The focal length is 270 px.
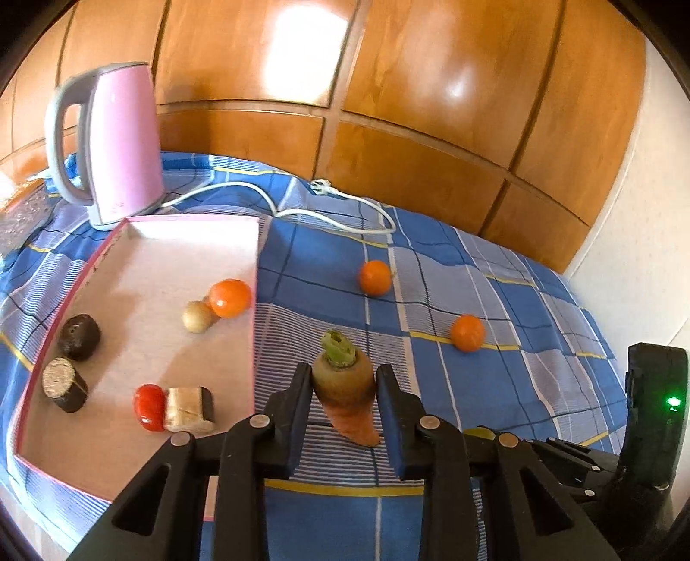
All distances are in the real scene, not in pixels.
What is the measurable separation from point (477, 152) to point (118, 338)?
2.007 feet

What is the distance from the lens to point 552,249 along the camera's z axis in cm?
55.5

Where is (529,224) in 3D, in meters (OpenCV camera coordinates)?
(0.457, -0.186, 0.511)

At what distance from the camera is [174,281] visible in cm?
22.7

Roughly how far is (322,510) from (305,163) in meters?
0.502

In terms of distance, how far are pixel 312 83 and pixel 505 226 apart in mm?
510

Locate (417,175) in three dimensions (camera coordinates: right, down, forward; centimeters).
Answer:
(14.4, -24.2, 45.7)

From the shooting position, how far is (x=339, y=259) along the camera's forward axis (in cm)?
32.0

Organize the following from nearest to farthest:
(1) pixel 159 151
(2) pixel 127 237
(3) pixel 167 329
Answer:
(3) pixel 167 329 → (2) pixel 127 237 → (1) pixel 159 151

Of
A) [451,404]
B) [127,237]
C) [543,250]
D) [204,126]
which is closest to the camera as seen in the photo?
[451,404]

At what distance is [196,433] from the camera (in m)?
0.129

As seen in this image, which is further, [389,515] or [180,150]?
[180,150]

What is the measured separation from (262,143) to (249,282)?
1.047ft

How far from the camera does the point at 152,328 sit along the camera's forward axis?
18.4cm

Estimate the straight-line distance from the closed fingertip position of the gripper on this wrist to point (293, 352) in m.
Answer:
0.090

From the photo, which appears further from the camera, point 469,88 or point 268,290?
point 469,88

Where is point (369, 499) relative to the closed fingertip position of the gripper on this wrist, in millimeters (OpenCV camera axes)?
(18, 95, 7)

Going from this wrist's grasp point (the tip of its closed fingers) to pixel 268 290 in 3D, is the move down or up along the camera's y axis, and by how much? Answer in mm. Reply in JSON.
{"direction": "up", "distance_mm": 45}

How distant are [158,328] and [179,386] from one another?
61 mm

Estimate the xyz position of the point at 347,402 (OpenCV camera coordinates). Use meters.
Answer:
(0.002, 0.042, 0.105)

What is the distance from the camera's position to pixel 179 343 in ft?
0.599

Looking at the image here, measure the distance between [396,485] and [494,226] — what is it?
0.572 metres

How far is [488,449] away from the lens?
0.213 feet

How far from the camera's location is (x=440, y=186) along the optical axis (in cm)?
47.0

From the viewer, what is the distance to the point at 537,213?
488mm

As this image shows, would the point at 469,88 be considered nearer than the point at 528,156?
Yes

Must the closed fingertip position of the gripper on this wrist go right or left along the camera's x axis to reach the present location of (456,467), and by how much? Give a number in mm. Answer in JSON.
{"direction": "right", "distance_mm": 30}
